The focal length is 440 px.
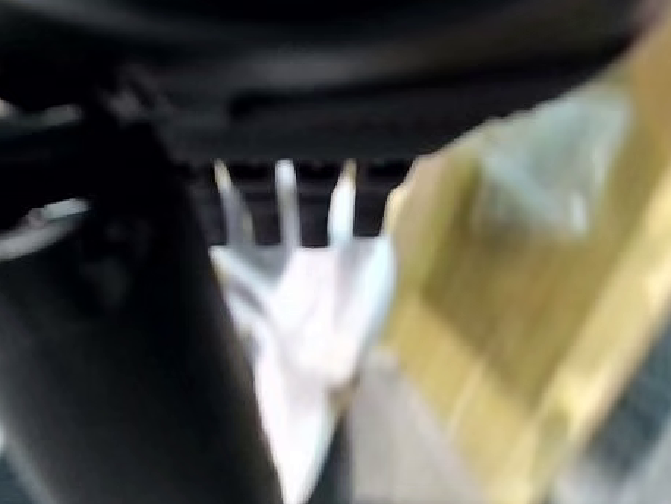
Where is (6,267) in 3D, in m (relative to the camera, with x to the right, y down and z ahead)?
(-0.043, 0.002, 0.055)

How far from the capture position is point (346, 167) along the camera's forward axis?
0.383 ft

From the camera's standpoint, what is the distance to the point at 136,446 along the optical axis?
75 mm

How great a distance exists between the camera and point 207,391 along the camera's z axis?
0.082m

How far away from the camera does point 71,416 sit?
0.221ft

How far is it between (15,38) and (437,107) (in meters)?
0.051

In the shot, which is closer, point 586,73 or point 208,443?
point 586,73

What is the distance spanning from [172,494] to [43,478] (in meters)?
0.023

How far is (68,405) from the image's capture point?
0.066 m

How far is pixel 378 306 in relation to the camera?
0.655 feet

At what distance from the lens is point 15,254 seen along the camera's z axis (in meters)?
0.055

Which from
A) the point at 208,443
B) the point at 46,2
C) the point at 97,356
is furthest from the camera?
the point at 208,443

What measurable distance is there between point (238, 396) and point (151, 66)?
0.215 feet

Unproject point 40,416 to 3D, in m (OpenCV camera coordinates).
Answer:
(-0.046, 0.025, 0.067)

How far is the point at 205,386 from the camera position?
0.081 metres

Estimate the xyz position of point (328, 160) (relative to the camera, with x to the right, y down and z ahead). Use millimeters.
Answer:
(-1, -15, 72)

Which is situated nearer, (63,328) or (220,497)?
(63,328)

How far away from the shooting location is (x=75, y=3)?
44 millimetres

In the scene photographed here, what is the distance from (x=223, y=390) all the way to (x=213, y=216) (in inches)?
2.28

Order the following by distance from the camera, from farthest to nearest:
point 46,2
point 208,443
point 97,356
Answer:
point 208,443, point 97,356, point 46,2

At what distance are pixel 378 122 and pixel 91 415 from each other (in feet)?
0.207

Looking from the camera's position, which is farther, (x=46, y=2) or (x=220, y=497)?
(x=220, y=497)

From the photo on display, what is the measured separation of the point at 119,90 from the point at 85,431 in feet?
0.175
